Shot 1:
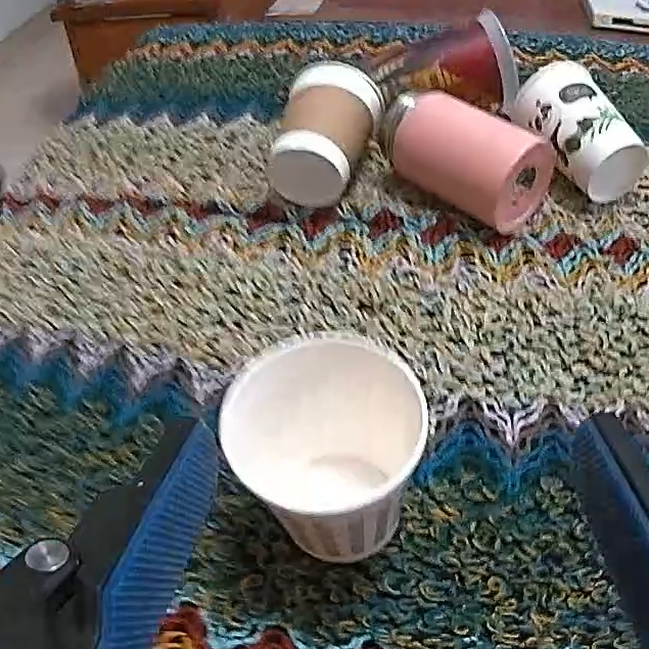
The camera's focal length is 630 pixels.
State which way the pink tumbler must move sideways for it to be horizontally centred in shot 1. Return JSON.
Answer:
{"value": "left"}
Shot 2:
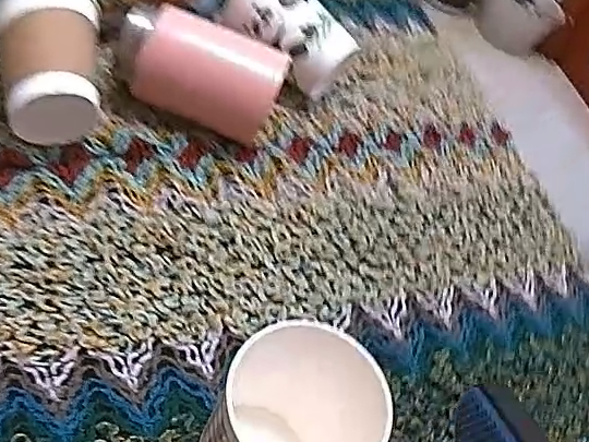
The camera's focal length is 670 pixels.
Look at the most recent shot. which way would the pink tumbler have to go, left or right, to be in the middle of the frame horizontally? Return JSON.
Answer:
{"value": "right"}
